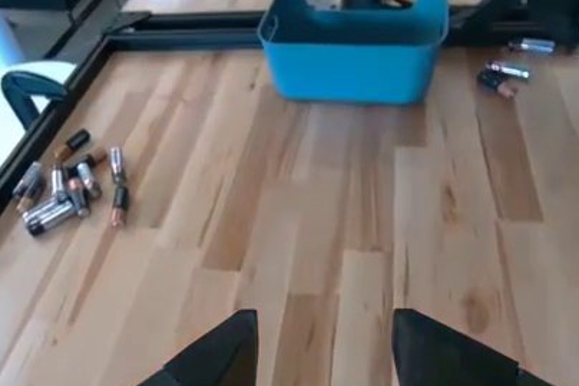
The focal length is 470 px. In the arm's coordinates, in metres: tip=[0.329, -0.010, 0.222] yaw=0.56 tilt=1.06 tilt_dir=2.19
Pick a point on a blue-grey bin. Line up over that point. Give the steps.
Blue-grey bin: at (348, 55)
Spot straight below the gripper: below the picture
Gap right in the picture ≈ 0.038 m
Gap up in the picture ≈ 0.418 m
Picture right, in the arm's axes = (cos(yaw), sin(yaw)) = (cos(0.56), sin(0.56)) = (0.847, 0.531)
Picture up, in the arm's axes = (-sin(yaw), cos(yaw)) = (-0.531, 0.847)
Move = gap right × picture right + gap up × picture up = 0.038 × (0.847, 0.531) + 0.418 × (-0.531, 0.847) = (-0.190, 0.374) m
Target = tip + move = (0.329, -0.010) + (-0.190, 0.374) = (0.139, 0.364) m
Distance to move = √((-0.190)² + 0.374²) = 0.419 m
Lined up already (within 0.02 m)? 0.419 ≥ 0.02, so no
